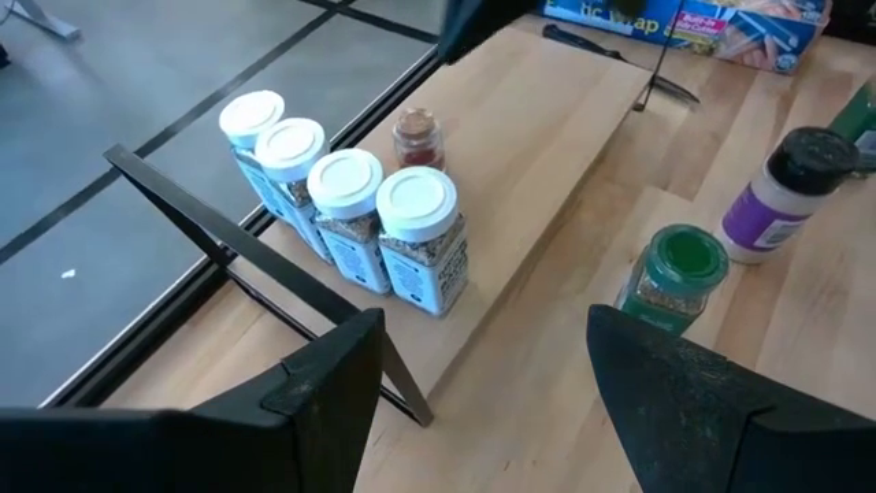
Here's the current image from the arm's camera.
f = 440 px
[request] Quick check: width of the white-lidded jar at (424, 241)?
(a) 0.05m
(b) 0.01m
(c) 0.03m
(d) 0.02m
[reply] a
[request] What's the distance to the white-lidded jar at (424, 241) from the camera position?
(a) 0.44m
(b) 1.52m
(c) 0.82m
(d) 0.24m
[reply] d
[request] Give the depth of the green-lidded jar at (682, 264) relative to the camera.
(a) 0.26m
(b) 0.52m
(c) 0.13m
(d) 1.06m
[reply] a
